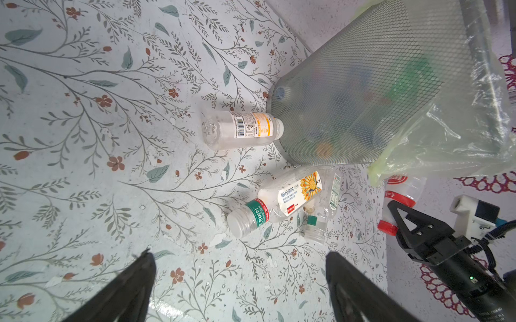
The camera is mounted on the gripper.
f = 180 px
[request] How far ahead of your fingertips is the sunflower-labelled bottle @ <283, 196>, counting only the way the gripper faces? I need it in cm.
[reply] approximately 18.6 cm
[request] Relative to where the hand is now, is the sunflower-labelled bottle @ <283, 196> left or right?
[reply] right
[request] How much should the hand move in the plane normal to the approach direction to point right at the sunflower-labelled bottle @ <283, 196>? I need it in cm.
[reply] 7.2 cm right / 10.2 cm down
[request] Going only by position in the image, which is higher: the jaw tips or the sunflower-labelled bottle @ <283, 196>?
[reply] the sunflower-labelled bottle @ <283, 196>
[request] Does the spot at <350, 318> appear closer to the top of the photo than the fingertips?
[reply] no
